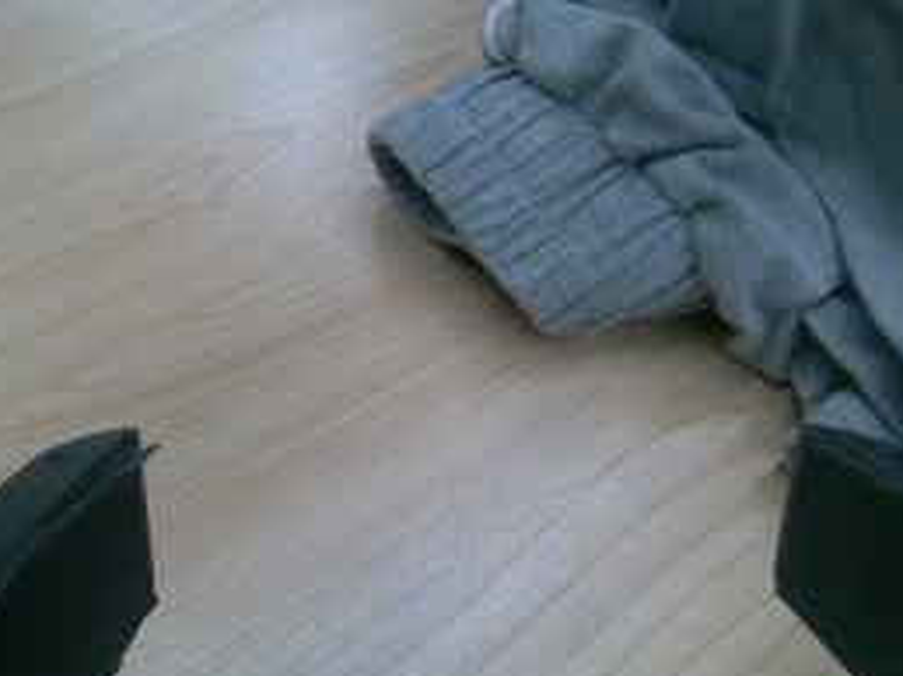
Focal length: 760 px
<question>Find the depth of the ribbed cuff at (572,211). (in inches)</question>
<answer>Maybe 7.5 in.</answer>
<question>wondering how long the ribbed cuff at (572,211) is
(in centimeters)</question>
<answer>Approximately 7.8 cm.</answer>
